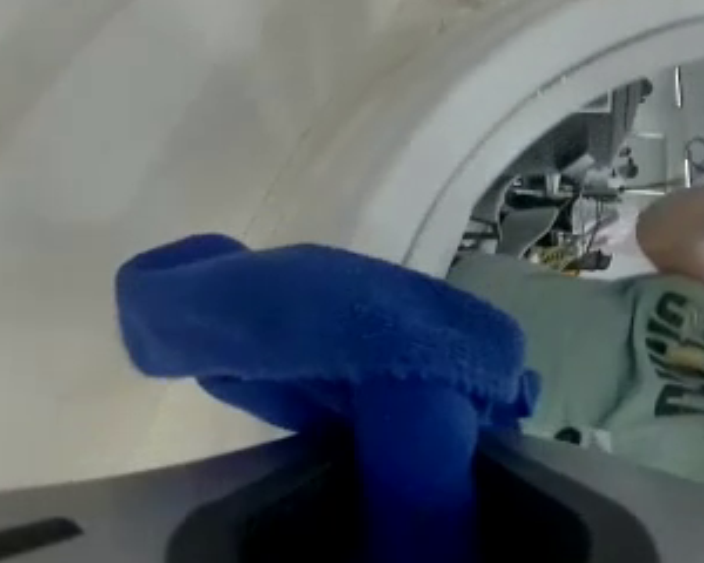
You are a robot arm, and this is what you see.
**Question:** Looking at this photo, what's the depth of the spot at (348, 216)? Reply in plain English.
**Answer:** Estimated at 0.158 m.

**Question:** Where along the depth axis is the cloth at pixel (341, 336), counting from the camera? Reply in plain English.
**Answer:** That's 0.085 m.

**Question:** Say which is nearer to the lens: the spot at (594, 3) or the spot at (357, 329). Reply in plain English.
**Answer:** The spot at (357, 329) is closer.

